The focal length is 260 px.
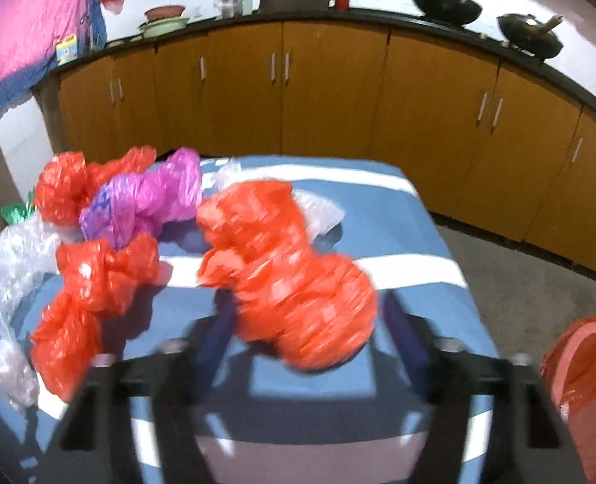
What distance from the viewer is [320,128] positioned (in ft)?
3.056

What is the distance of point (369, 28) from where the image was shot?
1.988ft

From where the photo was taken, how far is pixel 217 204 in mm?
132

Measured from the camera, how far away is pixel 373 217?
235 mm

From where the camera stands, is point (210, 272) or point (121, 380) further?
point (210, 272)

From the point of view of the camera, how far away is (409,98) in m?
0.716

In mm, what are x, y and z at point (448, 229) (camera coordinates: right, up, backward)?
(637, 47, -978)

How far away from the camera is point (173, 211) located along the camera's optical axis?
0.175 m

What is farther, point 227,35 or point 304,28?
point 227,35

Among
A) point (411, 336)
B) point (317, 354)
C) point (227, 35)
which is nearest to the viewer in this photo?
point (411, 336)

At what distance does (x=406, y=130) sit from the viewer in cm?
79.6

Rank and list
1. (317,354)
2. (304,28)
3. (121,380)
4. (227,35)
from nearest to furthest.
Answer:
(121,380) < (317,354) < (304,28) < (227,35)

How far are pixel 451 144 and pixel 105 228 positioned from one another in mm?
957

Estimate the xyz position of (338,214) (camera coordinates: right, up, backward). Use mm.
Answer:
(31, 21, -199)

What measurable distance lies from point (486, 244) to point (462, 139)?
48.3 cm

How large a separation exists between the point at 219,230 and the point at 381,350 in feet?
0.390

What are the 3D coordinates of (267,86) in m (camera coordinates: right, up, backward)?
(-0.126, 0.608, -0.892)

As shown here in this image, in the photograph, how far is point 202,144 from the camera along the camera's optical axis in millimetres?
1232

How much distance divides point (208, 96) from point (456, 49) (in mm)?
1036

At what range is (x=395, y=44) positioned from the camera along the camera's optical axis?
23.99 inches

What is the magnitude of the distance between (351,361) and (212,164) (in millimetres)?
281

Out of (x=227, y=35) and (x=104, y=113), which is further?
(x=104, y=113)

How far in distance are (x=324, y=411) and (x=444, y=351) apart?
0.275ft
